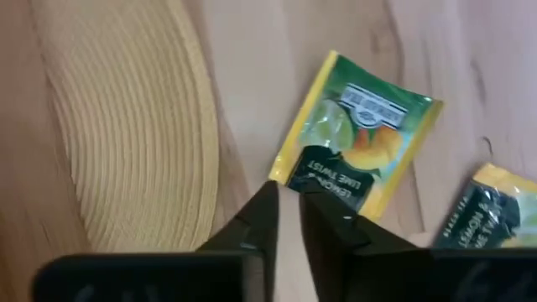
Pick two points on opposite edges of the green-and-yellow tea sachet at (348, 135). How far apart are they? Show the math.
Actual size ≈ 6.5 cm
Edges: (299, 111), (407, 165)
Size in pixels = √((407 − 299)² + (165 − 111)²) = 121 px
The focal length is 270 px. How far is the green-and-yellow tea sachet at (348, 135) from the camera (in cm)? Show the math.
Distance from the camera = focal length × actual size / size in pixels = 270 × 6.5 / 121 = 14.5 cm
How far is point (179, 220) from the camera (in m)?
0.16
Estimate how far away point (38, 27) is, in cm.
16.3
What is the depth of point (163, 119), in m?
0.16
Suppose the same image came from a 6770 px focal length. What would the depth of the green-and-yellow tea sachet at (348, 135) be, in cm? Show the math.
Distance from the camera = focal length × actual size / size in pixels = 6770 × 6.5 / 121 = 363.7 cm
